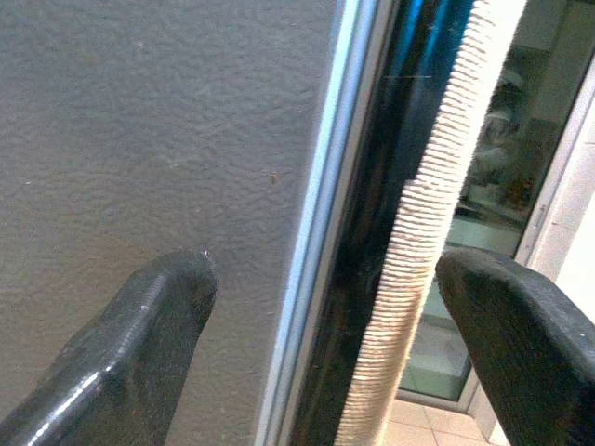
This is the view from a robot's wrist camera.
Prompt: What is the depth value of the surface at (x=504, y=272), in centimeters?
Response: 7.9

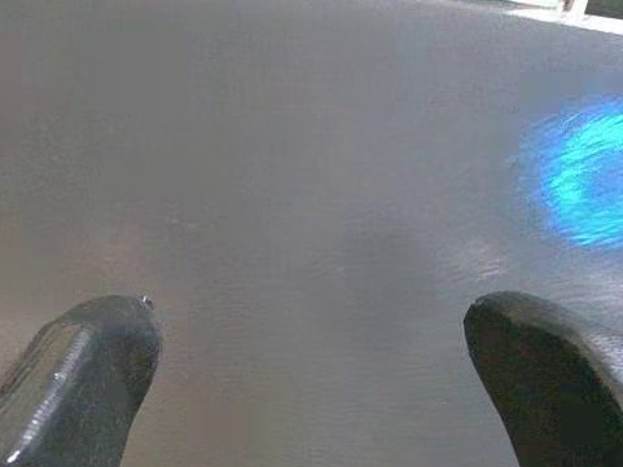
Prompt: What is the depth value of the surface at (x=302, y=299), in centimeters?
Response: 22.7

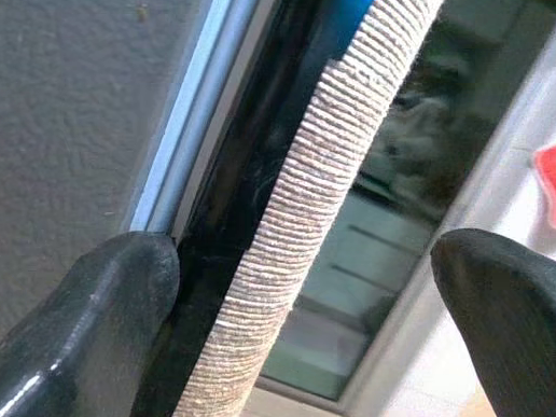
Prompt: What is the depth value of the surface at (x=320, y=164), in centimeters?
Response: 9.1

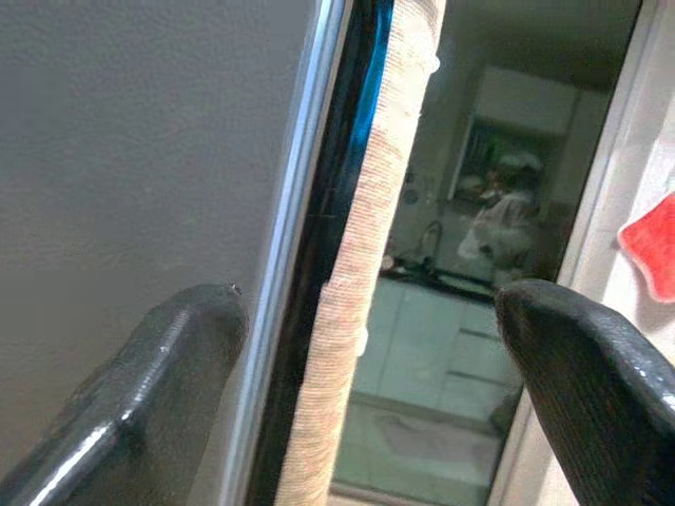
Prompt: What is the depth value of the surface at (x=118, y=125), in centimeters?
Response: 14.1

